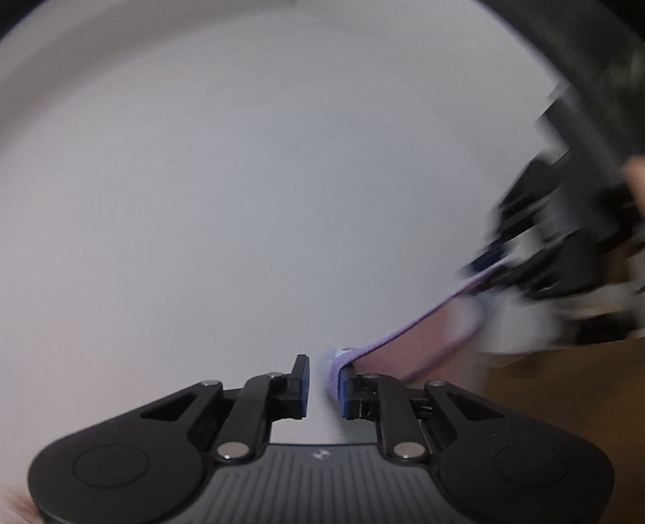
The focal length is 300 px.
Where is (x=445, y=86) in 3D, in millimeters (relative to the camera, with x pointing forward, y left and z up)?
(1025, -543, 921)

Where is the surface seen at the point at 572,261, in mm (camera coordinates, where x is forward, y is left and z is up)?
(159, -177, 22)

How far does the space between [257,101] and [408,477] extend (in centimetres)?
108.5

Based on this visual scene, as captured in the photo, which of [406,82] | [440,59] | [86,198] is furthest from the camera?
[406,82]

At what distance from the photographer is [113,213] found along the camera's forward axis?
684mm

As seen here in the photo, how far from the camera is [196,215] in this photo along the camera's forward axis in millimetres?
754

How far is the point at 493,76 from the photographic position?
0.843m

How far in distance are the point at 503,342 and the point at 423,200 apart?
0.591 meters

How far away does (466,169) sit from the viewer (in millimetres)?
1102

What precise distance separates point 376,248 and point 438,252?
24.0 cm

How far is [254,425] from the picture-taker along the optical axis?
7.0cm

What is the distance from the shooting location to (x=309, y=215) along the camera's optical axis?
0.848m

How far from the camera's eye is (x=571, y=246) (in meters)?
0.160

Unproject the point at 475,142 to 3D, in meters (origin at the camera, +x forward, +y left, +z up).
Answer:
(1.112, -0.686, 0.679)

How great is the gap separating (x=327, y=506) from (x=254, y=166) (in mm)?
902

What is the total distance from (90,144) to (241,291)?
741 millimetres

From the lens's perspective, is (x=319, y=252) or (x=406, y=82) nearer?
(x=319, y=252)

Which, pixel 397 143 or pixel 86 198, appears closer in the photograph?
pixel 86 198

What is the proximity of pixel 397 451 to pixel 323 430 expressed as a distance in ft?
2.588

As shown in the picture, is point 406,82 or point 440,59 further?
point 406,82

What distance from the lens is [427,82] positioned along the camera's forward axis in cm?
106.5

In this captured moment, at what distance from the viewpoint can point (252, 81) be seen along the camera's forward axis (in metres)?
0.863

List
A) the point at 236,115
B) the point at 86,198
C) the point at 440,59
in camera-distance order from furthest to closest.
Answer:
the point at 440,59, the point at 236,115, the point at 86,198
